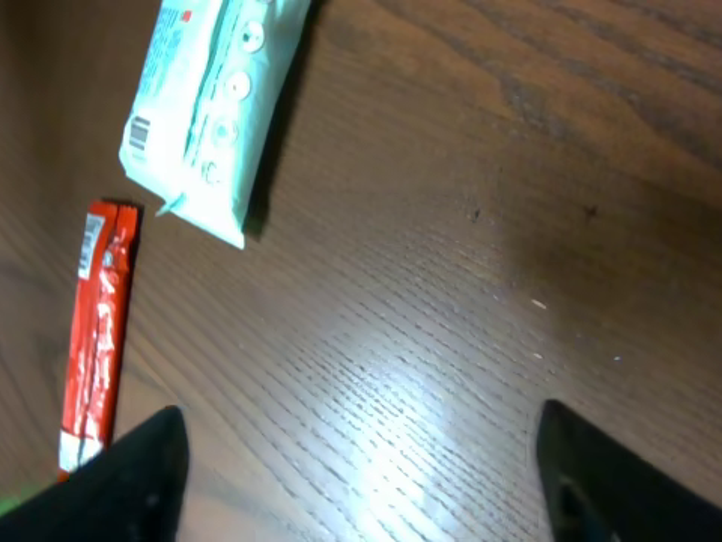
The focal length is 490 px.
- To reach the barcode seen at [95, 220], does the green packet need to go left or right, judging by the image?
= left
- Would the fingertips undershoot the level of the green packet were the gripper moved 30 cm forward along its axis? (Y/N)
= N
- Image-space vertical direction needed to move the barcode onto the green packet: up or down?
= up
